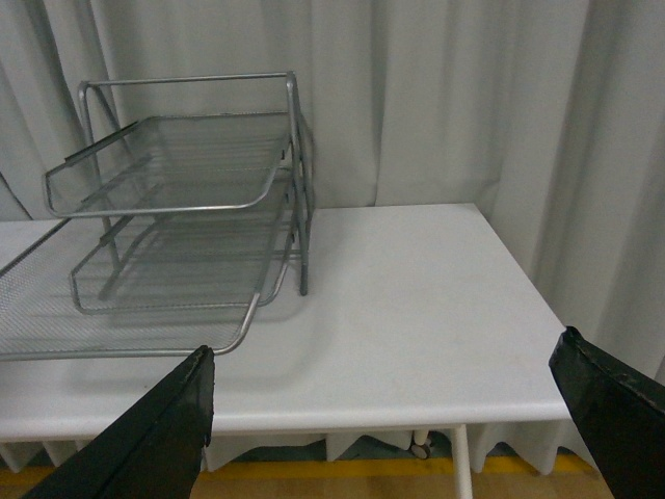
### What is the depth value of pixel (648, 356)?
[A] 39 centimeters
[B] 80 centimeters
B

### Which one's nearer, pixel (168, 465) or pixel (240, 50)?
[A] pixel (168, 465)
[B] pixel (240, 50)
A

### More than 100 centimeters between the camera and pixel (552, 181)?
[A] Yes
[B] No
B

